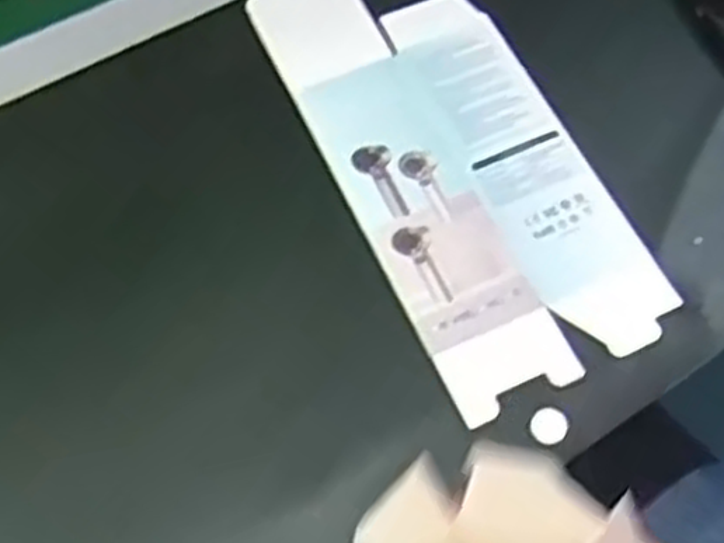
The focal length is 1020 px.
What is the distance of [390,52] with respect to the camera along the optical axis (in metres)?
0.533

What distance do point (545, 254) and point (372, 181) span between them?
91mm

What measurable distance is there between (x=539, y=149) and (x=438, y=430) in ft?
0.492

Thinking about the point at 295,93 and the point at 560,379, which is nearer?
the point at 560,379

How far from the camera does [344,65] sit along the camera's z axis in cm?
53.0

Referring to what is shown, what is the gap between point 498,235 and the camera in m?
0.481

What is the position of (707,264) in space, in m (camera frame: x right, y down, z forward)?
(0.164, -0.003, 0.471)

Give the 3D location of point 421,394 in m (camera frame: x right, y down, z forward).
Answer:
(0.027, 0.053, 0.448)

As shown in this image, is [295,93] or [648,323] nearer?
[648,323]

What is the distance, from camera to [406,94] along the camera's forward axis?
1.714ft

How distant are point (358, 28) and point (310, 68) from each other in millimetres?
36

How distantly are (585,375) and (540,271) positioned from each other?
0.178ft

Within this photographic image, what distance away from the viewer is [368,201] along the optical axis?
491mm

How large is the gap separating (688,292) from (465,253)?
10.5 cm

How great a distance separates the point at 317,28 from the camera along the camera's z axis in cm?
54.4

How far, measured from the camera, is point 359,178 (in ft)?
1.630

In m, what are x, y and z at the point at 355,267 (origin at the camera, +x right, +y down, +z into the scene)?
(-0.002, -0.002, 0.480)

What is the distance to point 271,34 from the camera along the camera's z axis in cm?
54.4

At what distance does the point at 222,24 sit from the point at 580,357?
267 millimetres

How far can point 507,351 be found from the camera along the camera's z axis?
45.0 centimetres
